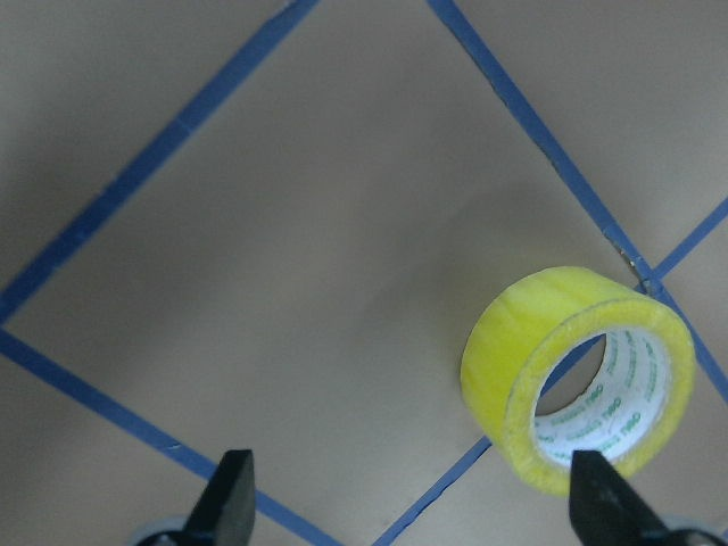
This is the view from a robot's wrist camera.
What would you say the width of the tape is in m? Return JSON.
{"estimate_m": 0.118}
Estimate depth: the tape. (Unit: m) Return JSON.
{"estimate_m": 0.287}
